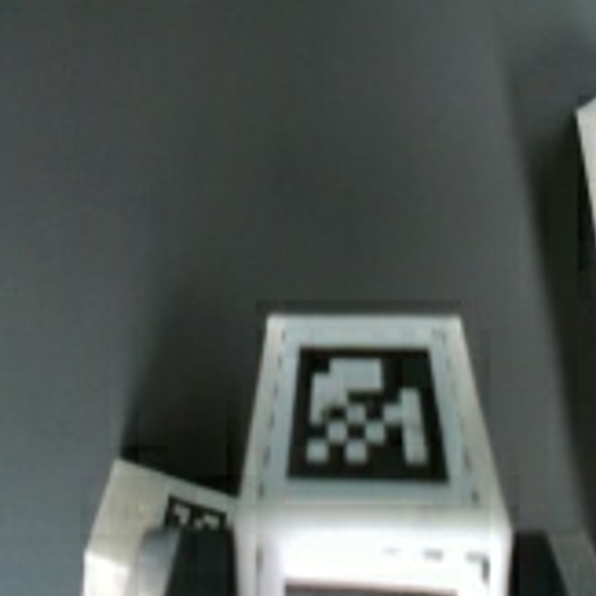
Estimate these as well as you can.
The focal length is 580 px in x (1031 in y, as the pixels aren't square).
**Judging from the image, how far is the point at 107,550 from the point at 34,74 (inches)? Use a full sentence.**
The Euclidean distance from the point at 107,550 to the point at 34,74 measures 3.4 inches.

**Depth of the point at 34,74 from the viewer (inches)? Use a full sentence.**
The estimated depth of the point at 34,74 from the camera is 7.3 inches.

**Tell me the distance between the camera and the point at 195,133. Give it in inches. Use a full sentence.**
The distance between the lens and the point at 195,133 is 7.4 inches.

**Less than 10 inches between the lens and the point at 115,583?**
yes

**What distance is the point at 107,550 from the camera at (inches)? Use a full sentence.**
Looking through the camera, the point at 107,550 is about 7.2 inches away.

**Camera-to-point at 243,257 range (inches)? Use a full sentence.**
The range from the camera to the point at 243,257 is 7.7 inches.

